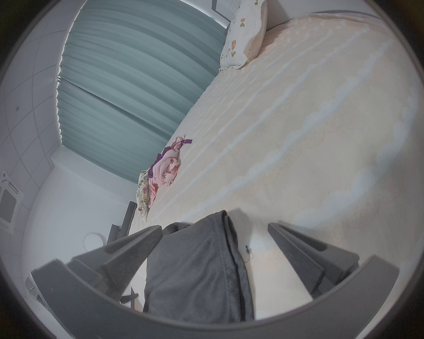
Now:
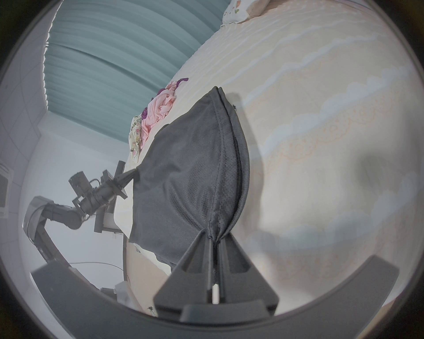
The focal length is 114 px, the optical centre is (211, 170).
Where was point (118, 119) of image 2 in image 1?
[130, 161]
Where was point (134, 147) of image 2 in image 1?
[142, 207]
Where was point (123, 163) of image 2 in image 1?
[134, 203]
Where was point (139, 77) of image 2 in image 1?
[147, 123]
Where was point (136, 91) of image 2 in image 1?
[146, 136]
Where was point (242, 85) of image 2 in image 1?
[259, 210]
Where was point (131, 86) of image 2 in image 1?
[140, 132]
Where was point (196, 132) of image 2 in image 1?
[203, 272]
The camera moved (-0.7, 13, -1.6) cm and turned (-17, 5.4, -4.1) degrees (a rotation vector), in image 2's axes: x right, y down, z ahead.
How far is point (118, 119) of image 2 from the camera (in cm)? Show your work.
Same point in image 1: (130, 161)
Lens distortion: too large to triangulate
Estimated depth ~ 169.7 cm
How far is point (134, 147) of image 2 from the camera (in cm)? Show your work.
Same point in image 1: (142, 207)
Lens distortion: too large to triangulate
Estimated depth ~ 55.7 cm
